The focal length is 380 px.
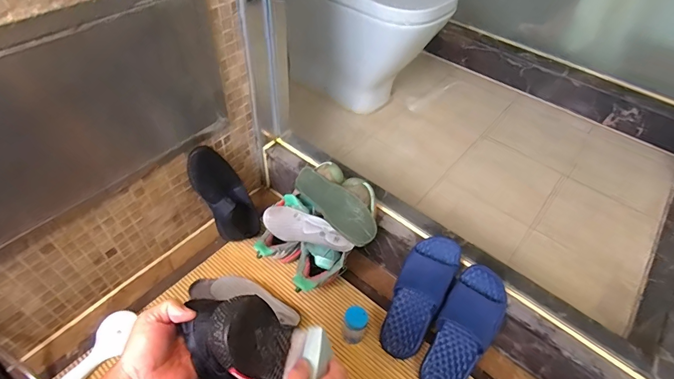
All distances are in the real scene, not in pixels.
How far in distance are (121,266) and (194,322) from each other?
58.6 centimetres

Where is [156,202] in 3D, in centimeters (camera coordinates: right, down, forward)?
(-42.6, 3.1, 91.0)

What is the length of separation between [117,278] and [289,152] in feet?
1.73

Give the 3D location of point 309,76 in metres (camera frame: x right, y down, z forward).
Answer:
(-0.095, -0.392, 1.336)

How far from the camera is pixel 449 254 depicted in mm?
824

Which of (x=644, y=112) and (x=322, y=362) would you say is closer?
(x=322, y=362)

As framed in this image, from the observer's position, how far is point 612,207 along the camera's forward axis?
1.18 meters

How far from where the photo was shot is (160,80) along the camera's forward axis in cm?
74.6

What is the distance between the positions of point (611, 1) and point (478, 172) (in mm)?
822

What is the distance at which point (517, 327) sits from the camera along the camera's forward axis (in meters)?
0.79

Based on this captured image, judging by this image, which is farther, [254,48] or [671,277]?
[671,277]

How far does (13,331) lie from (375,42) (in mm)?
1203

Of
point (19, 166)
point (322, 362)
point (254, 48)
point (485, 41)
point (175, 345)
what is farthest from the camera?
point (485, 41)

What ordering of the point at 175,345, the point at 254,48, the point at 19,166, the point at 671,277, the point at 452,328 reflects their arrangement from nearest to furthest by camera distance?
the point at 175,345, the point at 19,166, the point at 452,328, the point at 254,48, the point at 671,277

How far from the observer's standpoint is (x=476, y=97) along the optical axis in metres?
1.61

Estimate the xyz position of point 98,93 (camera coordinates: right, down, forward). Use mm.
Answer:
(-413, -166, 665)

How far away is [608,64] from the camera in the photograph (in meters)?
1.50

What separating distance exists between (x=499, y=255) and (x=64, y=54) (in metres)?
1.05

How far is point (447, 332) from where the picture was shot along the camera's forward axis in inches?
31.41

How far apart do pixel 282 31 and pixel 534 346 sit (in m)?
0.91

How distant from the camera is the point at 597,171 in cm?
128.8

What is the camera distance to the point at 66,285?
32.66 inches
